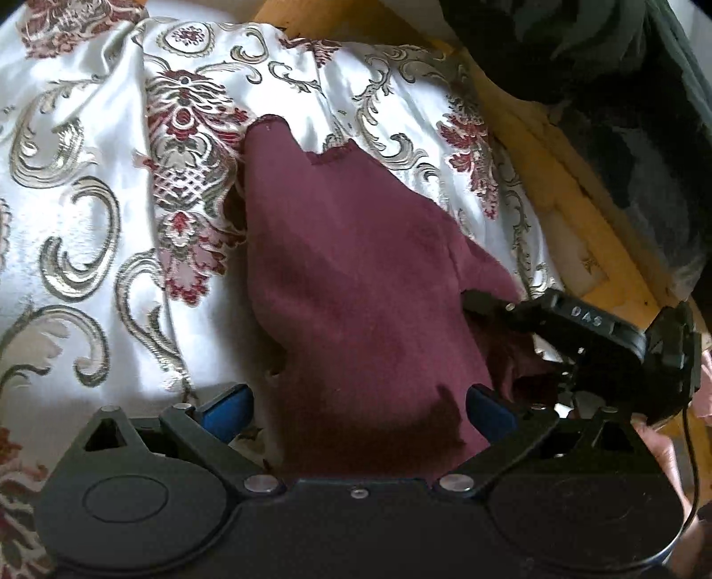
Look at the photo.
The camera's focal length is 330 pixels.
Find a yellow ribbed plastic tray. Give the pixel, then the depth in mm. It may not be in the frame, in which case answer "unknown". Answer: unknown
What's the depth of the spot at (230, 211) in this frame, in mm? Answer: approx. 193 millimeters
